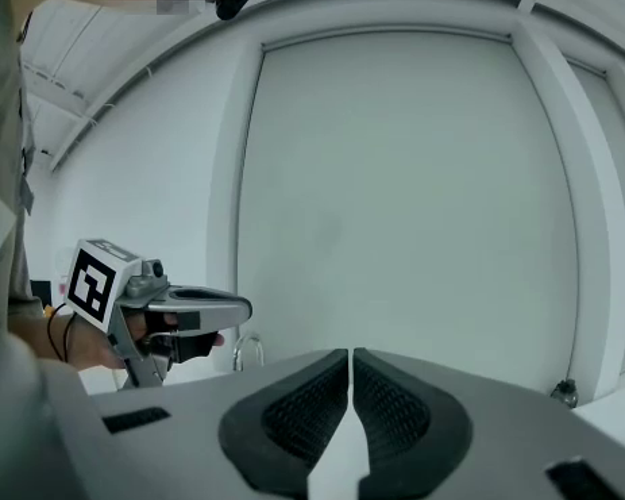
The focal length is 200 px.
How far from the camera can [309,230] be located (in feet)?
2.482

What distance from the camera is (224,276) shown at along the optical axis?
78.0cm

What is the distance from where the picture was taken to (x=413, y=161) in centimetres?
67.6

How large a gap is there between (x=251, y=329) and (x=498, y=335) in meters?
0.992

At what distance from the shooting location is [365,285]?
0.692 metres

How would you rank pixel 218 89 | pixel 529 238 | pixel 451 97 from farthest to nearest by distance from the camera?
pixel 218 89, pixel 451 97, pixel 529 238

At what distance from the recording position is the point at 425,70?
68.0cm

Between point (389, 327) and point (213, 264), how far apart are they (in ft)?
2.214

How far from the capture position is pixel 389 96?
2.351 feet

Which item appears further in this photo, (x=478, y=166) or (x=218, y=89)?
(x=218, y=89)

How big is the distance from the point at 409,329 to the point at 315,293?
0.367 m

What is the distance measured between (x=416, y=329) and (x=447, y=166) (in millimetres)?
628

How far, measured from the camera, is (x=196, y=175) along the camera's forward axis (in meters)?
0.757

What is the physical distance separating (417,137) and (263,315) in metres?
0.932

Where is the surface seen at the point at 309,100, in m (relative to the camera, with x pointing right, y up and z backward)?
(-0.033, 0.672, -0.810)

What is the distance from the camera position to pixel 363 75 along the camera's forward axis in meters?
0.755

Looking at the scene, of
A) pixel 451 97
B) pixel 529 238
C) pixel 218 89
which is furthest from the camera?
pixel 218 89

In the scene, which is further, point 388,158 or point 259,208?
point 259,208

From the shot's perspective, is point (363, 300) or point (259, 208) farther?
point (259, 208)

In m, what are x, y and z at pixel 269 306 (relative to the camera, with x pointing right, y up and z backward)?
(-0.170, -0.215, -0.781)

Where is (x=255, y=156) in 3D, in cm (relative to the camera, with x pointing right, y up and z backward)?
(-25.6, 40.7, -85.2)

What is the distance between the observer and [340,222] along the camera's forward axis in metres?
0.728

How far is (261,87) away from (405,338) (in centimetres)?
133.2
